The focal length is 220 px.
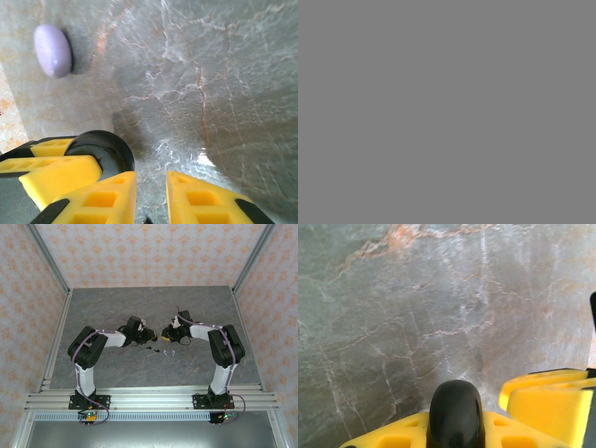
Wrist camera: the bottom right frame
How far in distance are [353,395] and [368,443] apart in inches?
0.99

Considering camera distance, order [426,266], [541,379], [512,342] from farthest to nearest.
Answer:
[512,342] → [541,379] → [426,266]

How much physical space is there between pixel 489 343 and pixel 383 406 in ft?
0.285

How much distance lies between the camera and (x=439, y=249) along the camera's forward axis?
0.108 meters

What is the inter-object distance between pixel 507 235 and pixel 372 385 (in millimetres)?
135

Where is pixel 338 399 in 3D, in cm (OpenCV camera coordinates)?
(-4.0, 2.3, 7.9)

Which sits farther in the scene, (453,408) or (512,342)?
(512,342)

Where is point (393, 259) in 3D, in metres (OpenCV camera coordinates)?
(-0.022, -0.031, 0.089)

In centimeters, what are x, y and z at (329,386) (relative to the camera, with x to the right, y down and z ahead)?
(-4.1, 1.8, 7.7)

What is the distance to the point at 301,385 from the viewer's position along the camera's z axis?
0.070 m

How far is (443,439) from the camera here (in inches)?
2.61

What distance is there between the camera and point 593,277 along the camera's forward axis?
0.424 meters

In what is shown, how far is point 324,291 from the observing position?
0.072m

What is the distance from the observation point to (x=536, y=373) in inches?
6.15

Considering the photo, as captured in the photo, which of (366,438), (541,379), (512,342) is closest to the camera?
(366,438)

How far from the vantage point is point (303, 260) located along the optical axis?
2.63 inches

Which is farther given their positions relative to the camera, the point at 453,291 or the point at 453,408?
the point at 453,291

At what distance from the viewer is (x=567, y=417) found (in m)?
0.098

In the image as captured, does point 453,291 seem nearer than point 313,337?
No

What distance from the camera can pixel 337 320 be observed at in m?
0.076

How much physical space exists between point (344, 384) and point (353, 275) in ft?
0.130

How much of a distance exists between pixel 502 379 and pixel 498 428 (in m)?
0.109

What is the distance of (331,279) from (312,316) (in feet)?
0.045
